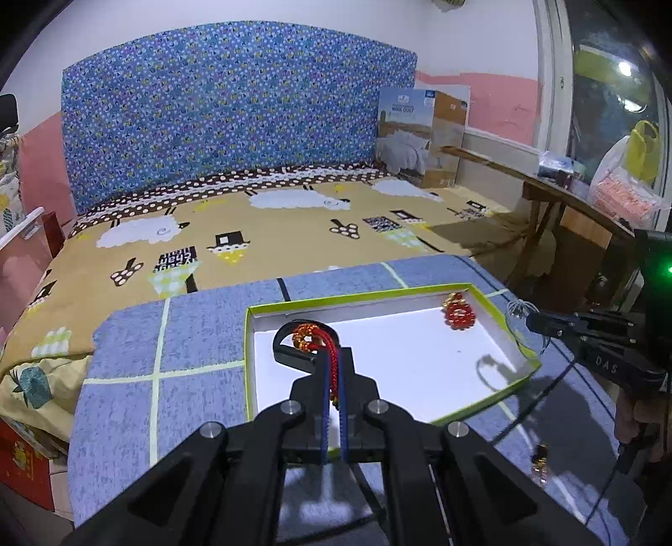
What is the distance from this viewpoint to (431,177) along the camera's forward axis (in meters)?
1.138

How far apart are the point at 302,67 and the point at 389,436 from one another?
142.1 cm

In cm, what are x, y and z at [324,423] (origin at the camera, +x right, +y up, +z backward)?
(-0.3, -4.1, -7.1)

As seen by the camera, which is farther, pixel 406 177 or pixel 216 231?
pixel 406 177

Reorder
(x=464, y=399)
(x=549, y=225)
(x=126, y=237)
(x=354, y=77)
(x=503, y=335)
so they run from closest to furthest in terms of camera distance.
(x=464, y=399) < (x=503, y=335) < (x=126, y=237) < (x=549, y=225) < (x=354, y=77)

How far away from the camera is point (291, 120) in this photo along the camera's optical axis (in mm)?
1074

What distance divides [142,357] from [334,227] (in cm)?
56.2

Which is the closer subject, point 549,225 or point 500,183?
point 549,225

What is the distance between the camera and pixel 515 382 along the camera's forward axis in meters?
0.181

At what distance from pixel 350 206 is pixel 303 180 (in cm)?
38.6

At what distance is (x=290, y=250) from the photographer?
558 millimetres

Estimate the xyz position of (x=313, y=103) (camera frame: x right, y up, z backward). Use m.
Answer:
(-0.099, 0.933, -1.061)

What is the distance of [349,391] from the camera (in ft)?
0.278

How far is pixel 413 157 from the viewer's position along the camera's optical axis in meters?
1.124

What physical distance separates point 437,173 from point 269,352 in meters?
1.256

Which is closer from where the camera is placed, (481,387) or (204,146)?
(481,387)

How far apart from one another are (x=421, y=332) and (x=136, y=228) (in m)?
0.845

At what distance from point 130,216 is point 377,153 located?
128.9 cm

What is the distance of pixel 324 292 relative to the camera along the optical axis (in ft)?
1.062

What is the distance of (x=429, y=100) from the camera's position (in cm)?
89.5

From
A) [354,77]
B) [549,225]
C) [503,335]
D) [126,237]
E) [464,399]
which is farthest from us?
[354,77]

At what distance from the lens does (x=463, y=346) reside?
261mm

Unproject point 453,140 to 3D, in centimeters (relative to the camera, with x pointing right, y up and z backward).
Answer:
(62.2, 76.2, -106.5)
